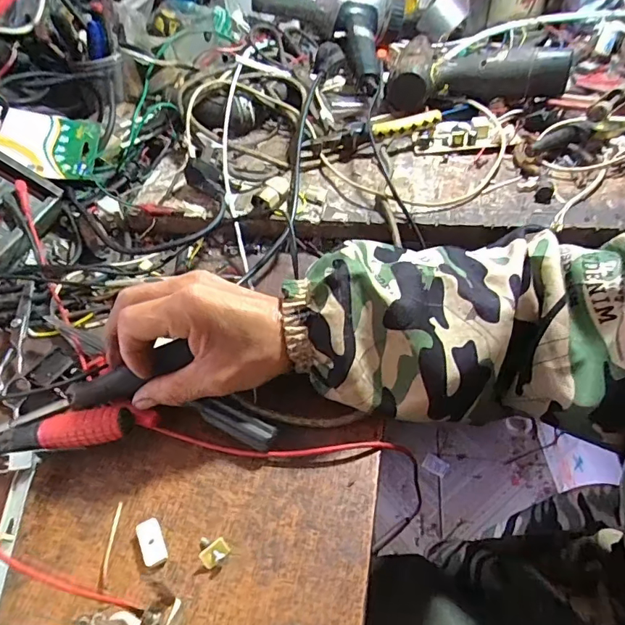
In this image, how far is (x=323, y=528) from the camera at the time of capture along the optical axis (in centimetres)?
28.6

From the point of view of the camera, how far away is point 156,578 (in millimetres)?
270

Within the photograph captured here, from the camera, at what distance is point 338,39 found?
61.6cm

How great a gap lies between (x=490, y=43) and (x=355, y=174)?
0.41 meters

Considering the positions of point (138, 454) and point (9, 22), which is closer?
point (138, 454)

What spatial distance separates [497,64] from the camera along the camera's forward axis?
0.53 metres

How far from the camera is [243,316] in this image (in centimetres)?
29.9

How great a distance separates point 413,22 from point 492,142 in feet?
1.13

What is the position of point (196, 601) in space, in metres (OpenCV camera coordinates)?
(-0.065, 0.162, 0.261)

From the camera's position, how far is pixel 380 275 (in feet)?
1.09

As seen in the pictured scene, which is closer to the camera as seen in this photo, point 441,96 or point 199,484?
point 199,484

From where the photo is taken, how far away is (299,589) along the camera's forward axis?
0.863ft

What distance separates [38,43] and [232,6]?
1.200 feet

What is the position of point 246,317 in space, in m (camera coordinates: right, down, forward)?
(-0.043, 0.003, 0.300)

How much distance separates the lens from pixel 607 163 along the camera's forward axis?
0.47 meters

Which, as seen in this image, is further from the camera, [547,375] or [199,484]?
[547,375]

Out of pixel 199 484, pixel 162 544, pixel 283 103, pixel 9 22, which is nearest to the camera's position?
pixel 162 544

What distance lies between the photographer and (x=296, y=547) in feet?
0.92

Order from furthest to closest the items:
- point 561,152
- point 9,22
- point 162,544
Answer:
point 9,22 → point 561,152 → point 162,544

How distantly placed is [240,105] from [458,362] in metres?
0.42

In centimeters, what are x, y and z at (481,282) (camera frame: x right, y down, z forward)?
(12.4, -2.2, 34.2)

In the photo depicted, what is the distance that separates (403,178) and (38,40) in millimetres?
558

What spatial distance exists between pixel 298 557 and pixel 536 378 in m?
0.21
